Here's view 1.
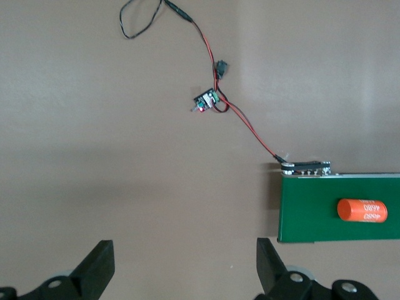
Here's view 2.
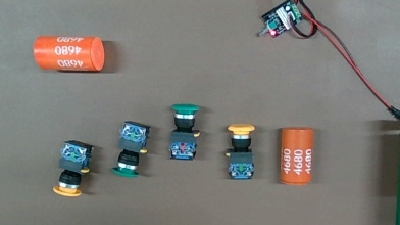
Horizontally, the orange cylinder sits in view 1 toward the right.
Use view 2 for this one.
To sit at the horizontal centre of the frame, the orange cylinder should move right.
